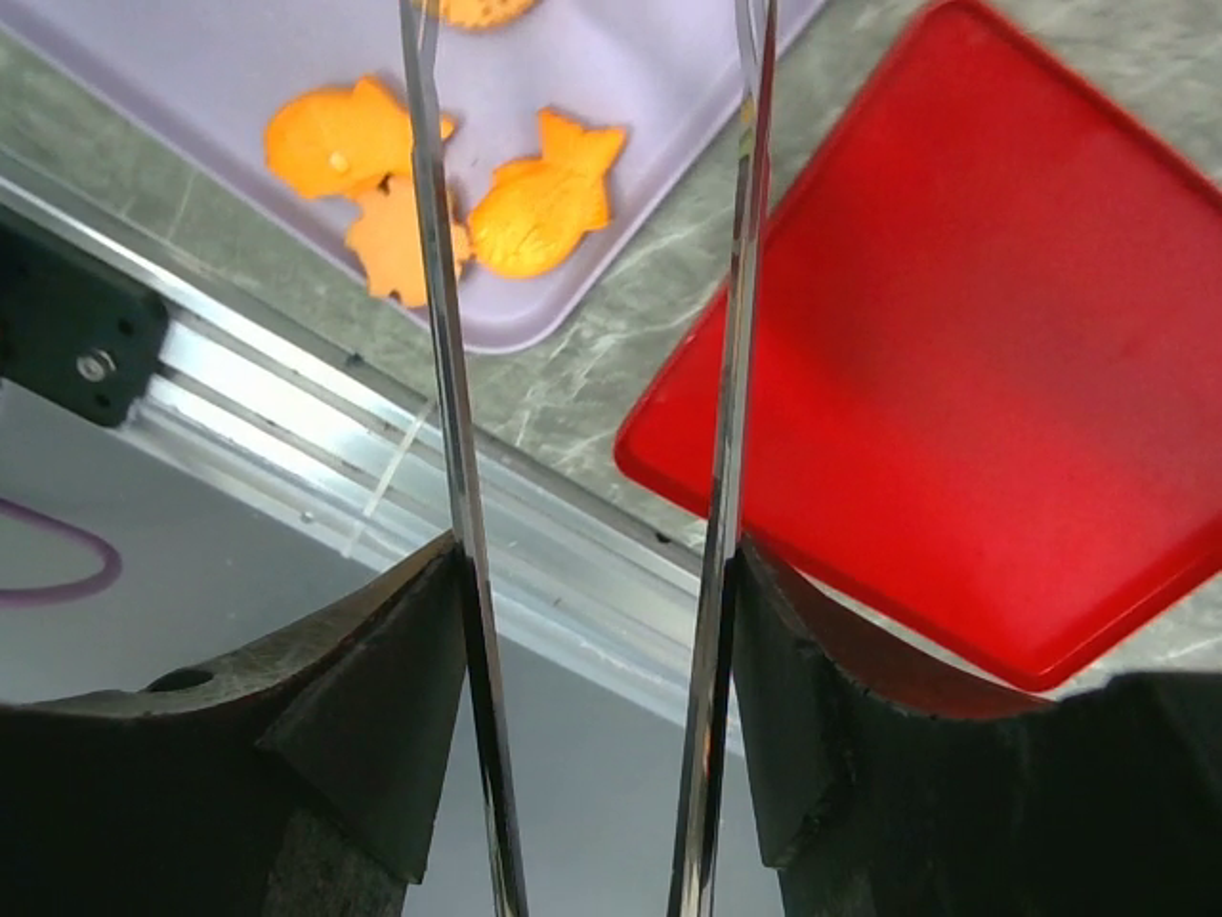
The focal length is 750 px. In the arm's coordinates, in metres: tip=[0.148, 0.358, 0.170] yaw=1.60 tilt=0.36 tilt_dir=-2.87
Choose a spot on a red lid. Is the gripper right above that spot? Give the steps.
Red lid: pixel (986, 421)
Where the gripper would land: (652, 299)
Gap right in the image ≈ 0.133 m
Gap up in the image ≈ -0.047 m
Image right, in the arm's axes = (cos(yaw), sin(yaw)) = (cos(1.60), sin(1.60)) = (-0.029, 1.000)
Image up, in the arm's axes = (-sin(yaw), cos(yaw)) = (-1.000, -0.029)
Move = gap right × image right + gap up × image up = 0.133 × (-0.029, 1.000) + (-0.047) × (-1.000, -0.029) = (0.043, 0.134) m
Goal = tip + move = (0.148, 0.358) + (0.043, 0.134) = (0.191, 0.492) m
Length of the move = √(0.043² + 0.134²) = 0.141 m
Lined up (within 0.02 m)? 0.141 ≥ 0.02, so no
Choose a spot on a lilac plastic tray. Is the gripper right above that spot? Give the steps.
Lilac plastic tray: pixel (197, 71)
Where the gripper would land: (652, 299)
Gap right in the image ≈ -0.152 m
Gap up in the image ≈ 0.078 m
Image right, in the arm's axes = (cos(yaw), sin(yaw)) = (cos(1.60), sin(1.60)) = (-0.029, 1.000)
Image up, in the arm's axes = (-sin(yaw), cos(yaw)) = (-1.000, -0.029)
Move = gap right × image right + gap up × image up = -0.152 × (-0.029, 1.000) + 0.078 × (-1.000, -0.029) = (-0.074, -0.154) m
Goal = tip + move = (0.148, 0.358) + (-0.074, -0.154) = (0.074, 0.204) m
Length of the move = √((-0.074)² + (-0.154)²) = 0.171 m
Lined up (within 0.02 m)? 0.171 ≥ 0.02, so no
